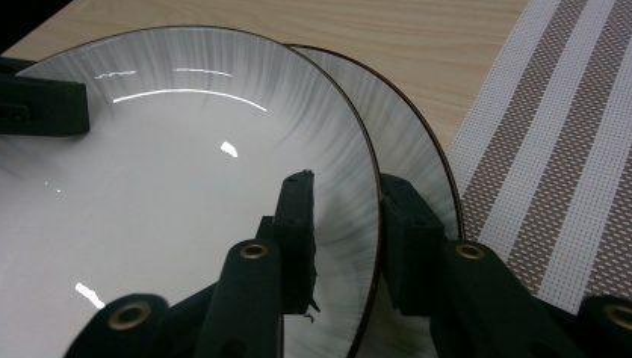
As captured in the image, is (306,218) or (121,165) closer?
(306,218)

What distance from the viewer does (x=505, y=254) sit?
0.383 feet

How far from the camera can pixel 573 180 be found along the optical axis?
4.89 inches

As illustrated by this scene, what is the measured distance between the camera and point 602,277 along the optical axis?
4.17 inches

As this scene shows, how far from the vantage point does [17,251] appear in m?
0.13

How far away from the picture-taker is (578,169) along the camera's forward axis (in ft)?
0.41

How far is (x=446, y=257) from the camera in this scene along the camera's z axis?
6.7cm

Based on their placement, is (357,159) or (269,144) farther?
(269,144)

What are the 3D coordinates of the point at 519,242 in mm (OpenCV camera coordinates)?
(73, 23, 118)

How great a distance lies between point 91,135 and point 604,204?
0.700ft

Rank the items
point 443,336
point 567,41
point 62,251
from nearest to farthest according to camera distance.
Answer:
point 443,336 < point 62,251 < point 567,41

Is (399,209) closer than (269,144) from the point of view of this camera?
Yes

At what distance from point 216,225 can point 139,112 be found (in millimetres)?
73

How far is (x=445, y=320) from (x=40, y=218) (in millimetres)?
162

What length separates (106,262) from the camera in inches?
5.28

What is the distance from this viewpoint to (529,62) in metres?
0.16

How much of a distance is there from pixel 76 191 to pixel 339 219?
4.81 inches

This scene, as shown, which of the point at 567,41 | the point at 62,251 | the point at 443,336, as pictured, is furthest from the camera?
the point at 567,41

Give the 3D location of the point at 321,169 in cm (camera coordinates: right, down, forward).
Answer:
(0.2, -0.3, 12.1)

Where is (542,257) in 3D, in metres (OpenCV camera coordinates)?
(0.078, 0.027, 0.113)

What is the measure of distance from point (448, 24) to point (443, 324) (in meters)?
0.18

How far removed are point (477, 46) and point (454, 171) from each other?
0.08m

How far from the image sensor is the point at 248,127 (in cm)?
15.2
